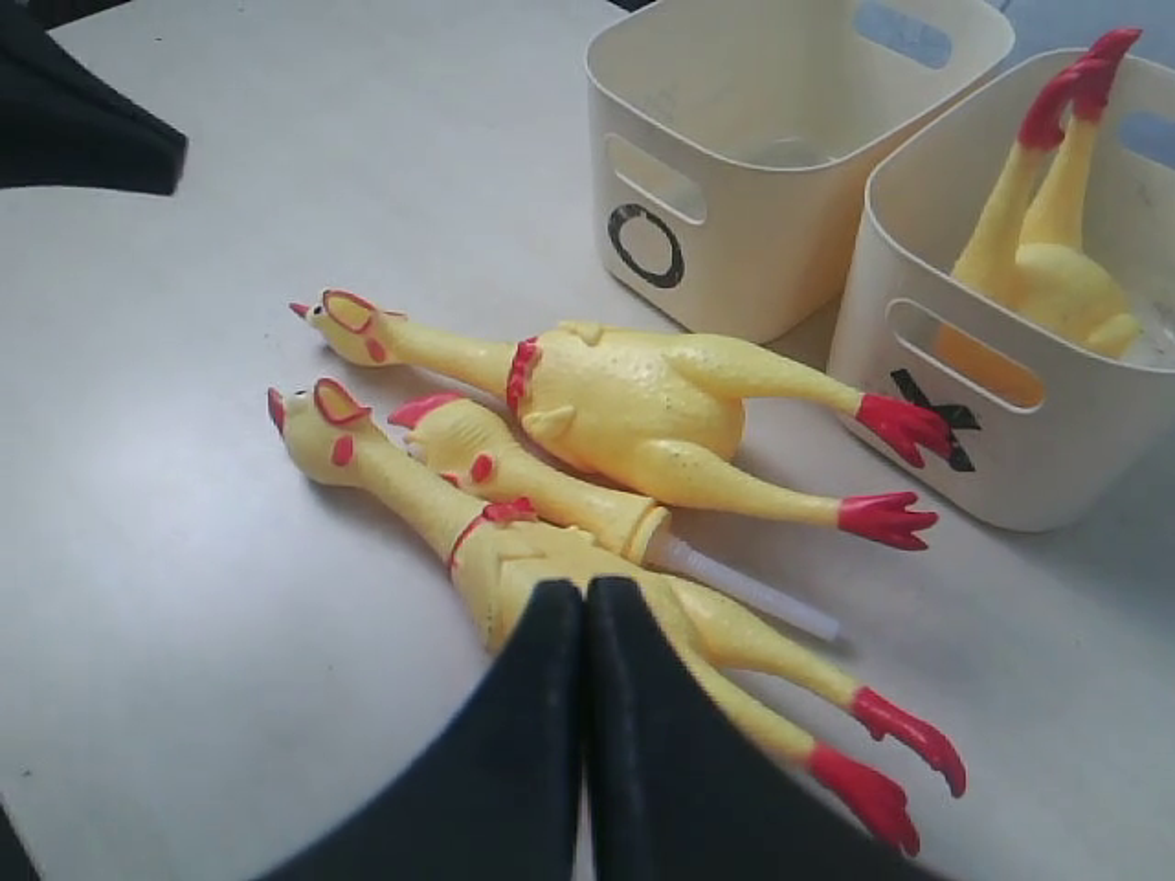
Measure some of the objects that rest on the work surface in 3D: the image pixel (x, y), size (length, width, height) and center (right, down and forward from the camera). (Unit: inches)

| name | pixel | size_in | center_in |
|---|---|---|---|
| rubber chicken head stick | [324, 426] | [2.6, 1.5, 2.1] | [-5.6, 0.0, 19.3] |
| rubber chicken head stick | [351, 325] | [2.6, 0.9, 2.1] | [-5.6, -2.4, 21.1] |

